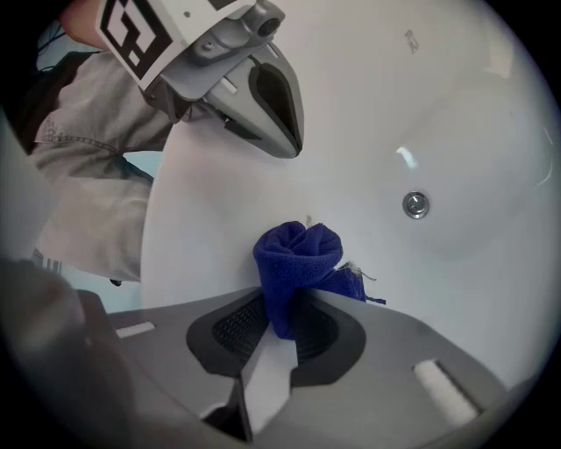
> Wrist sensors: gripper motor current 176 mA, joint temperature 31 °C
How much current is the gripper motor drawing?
176 mA
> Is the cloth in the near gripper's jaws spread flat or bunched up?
Bunched
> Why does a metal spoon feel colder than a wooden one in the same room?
Metal conducts heat away from your hand faster than wood does.
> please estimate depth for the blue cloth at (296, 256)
8.7 cm
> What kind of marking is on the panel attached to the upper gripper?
A blocky black-and-white square pattern
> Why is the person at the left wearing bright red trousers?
They're greyish-beige, not red.
